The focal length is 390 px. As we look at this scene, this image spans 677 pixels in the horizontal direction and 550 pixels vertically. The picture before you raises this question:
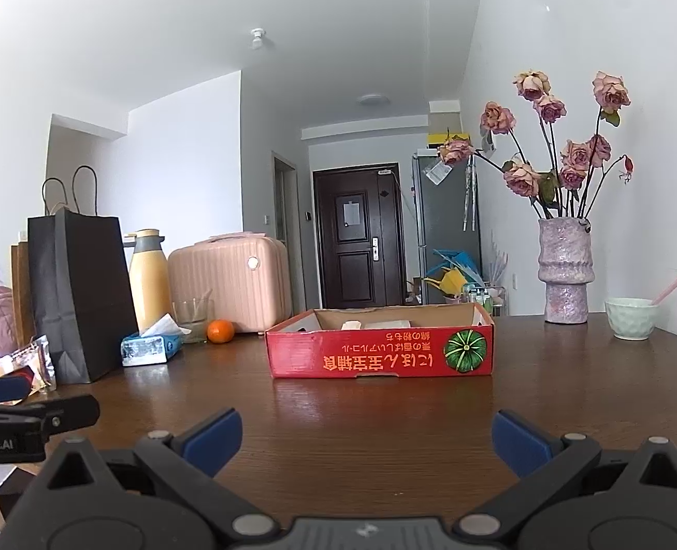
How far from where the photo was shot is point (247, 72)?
321.6 cm

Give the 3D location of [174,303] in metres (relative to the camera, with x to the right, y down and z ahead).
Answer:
(-0.436, 0.065, 0.960)

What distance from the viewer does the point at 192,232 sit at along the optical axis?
330.2cm

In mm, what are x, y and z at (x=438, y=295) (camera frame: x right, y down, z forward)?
(894, 180, 3366)

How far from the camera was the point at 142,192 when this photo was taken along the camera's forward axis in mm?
3407

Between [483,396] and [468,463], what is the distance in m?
0.157

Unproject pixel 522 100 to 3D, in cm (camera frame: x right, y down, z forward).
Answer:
(86.3, -87.8, 158.8)

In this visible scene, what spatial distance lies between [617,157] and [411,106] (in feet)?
13.003

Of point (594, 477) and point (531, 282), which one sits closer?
point (594, 477)

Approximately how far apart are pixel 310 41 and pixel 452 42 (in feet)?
3.733

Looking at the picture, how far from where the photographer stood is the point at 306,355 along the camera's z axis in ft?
1.804

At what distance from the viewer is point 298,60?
3.115 metres

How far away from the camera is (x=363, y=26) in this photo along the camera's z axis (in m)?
2.566

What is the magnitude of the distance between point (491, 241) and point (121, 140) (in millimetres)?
3732

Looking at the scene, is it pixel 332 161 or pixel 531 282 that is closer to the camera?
pixel 531 282

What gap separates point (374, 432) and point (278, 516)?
150mm

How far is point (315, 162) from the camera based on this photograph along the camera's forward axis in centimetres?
534.6

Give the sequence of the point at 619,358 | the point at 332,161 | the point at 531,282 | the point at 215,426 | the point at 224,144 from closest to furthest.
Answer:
1. the point at 215,426
2. the point at 619,358
3. the point at 531,282
4. the point at 224,144
5. the point at 332,161

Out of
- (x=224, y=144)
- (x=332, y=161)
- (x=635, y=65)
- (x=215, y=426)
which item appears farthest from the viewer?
(x=332, y=161)

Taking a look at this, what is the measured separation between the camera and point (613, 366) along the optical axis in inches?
17.49

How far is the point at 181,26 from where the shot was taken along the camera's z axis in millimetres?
2250

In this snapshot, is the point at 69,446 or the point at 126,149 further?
the point at 126,149

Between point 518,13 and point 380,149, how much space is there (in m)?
3.876
